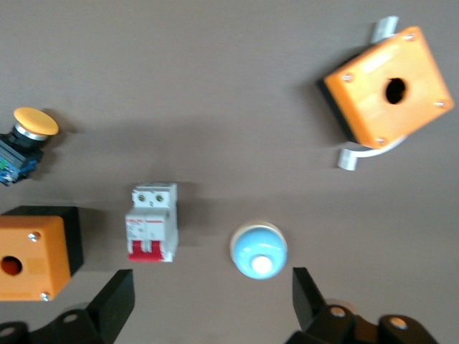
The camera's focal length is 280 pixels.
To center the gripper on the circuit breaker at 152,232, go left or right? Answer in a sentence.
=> From the hand's current position, the circuit breaker at 152,232 is to the left.
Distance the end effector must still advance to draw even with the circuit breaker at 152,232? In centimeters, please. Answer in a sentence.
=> The remaining forward travel before the fingers are even with the circuit breaker at 152,232 is 9.6 cm.
